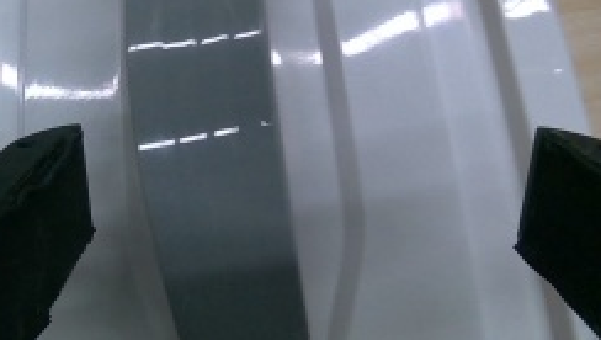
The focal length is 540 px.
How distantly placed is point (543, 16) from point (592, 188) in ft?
0.272

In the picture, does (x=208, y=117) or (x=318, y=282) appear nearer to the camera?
(x=208, y=117)

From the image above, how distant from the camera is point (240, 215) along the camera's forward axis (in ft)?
0.295

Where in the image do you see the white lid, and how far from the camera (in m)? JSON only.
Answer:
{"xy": [476, 80], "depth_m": 0.142}

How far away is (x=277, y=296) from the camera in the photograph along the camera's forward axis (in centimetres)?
9.6

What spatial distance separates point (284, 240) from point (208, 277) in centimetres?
1.5

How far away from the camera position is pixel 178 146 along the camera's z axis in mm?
88

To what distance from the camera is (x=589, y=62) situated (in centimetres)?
15.3

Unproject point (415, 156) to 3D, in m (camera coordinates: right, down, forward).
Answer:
(0.028, -0.004, 0.138)

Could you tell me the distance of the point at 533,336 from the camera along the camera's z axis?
133 millimetres

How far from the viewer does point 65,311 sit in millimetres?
118

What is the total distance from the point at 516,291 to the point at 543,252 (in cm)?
4.8

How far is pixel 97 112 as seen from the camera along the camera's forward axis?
12.8cm

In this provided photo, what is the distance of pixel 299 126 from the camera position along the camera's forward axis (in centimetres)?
13.5

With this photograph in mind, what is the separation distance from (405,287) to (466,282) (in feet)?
0.050

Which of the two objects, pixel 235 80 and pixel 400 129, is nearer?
pixel 235 80

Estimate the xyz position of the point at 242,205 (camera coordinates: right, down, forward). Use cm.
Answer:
(-1.0, 0.6, 9.0)
